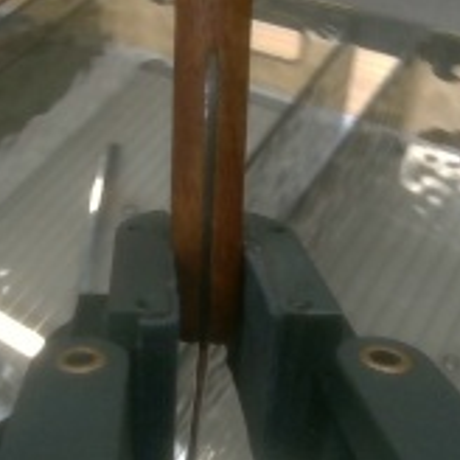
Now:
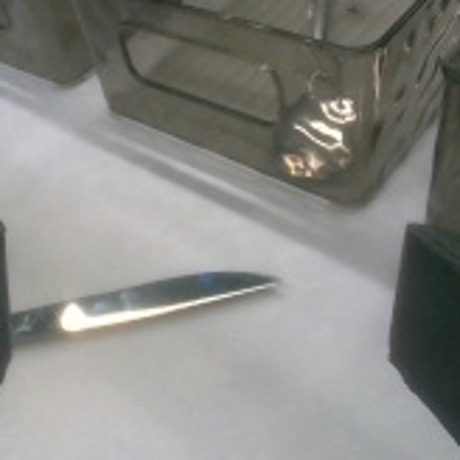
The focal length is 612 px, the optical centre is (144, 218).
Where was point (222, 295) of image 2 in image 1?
out of view
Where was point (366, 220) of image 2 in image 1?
out of view
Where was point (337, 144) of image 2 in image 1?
hidden
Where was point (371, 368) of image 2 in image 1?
out of view
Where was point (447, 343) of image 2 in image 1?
on the gripper
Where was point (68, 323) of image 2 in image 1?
out of view
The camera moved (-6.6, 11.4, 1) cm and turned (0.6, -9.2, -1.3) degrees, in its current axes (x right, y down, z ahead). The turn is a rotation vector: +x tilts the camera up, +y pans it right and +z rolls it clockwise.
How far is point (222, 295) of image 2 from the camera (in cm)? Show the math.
In image 1: out of view, so can't triangulate
Estimated depth: about 23.4 cm
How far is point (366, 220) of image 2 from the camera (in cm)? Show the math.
In image 1: out of view, so can't triangulate
Estimated depth: about 24.4 cm
